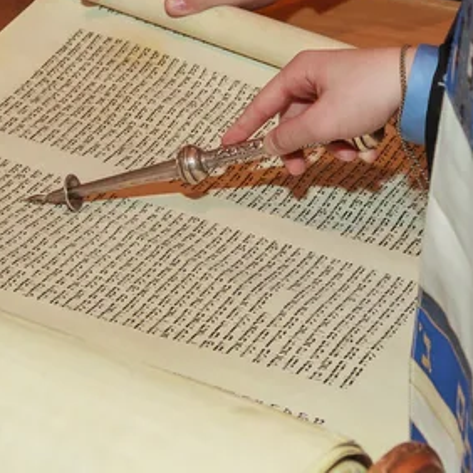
Q: longest dimension the silver torah pointer near column 173, row 171
A: 0.23 meters
B: 0.34 meters
A: A: 0.23 meters
Q: please estimate depth for the silver torah pointer near column 173, row 171
A: 1.20 meters
B: 0.38 meters
C: 0.68 meters
D: 0.21 meters
A: A: 1.20 meters
